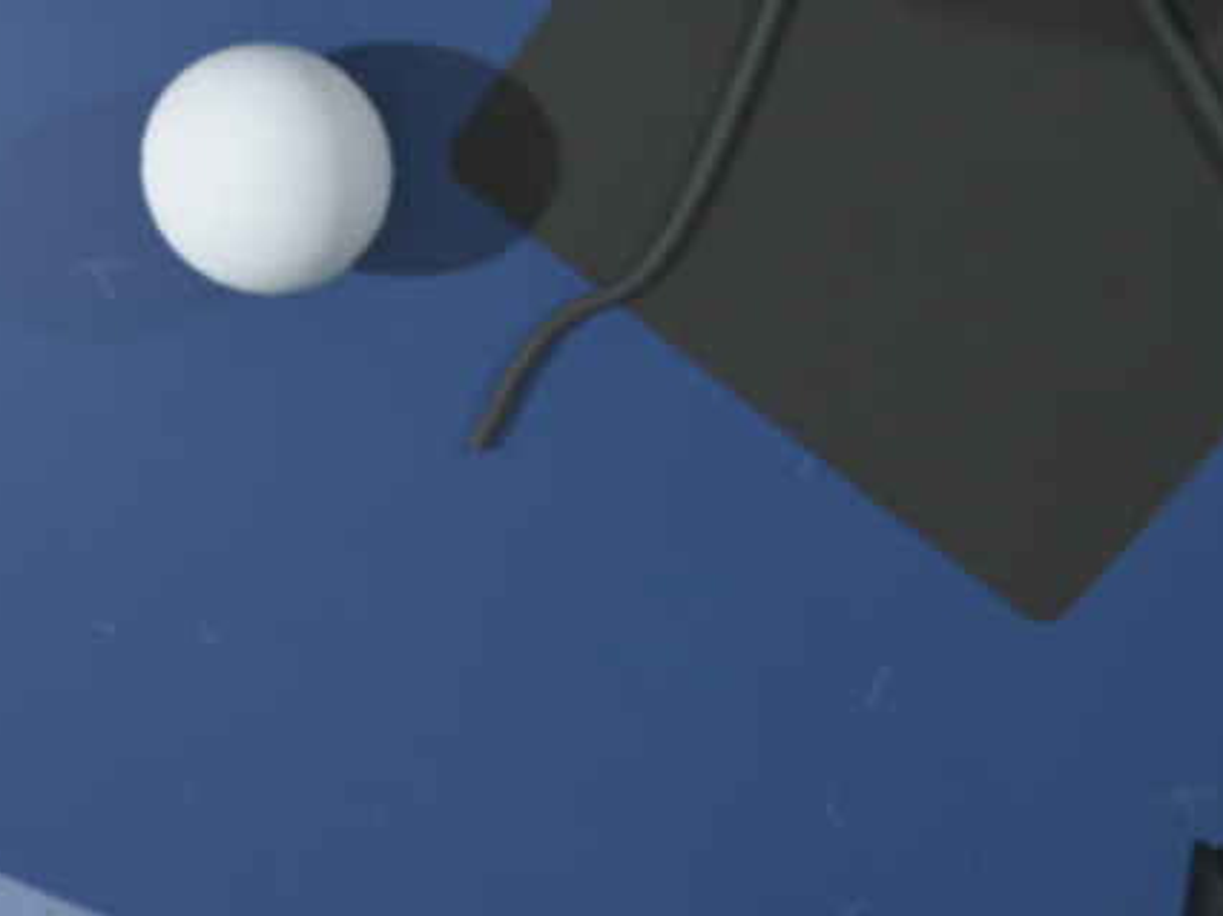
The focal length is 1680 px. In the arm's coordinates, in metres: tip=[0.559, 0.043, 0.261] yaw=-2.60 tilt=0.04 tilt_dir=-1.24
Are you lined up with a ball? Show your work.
Ball: at (265, 167)
Going straight down, the gripper lands at: (548, 233)
Gap right in the picture ≈ -0.062 m
Gap up in the picture ≈ 0.021 m
Picture right, in the arm's axes = (cos(yaw), sin(yaw)) = (cos(-2.60), sin(-2.60)) = (-0.857, -0.516)
Picture up, in the arm's axes = (-sin(yaw), cos(yaw)) = (0.516, -0.857)
Move = gap right × picture right + gap up × picture up = -0.062 × (-0.857, -0.516) + 0.021 × (0.516, -0.857) = (0.064, 0.014) m
Goal = tip + move = (0.559, 0.043) + (0.064, 0.014) = (0.623, 0.057) m
Length of the move = √(0.064² + 0.014²) = 0.066 m
Lined up (within 0.02 m)? 0.066 ≥ 0.02, so no
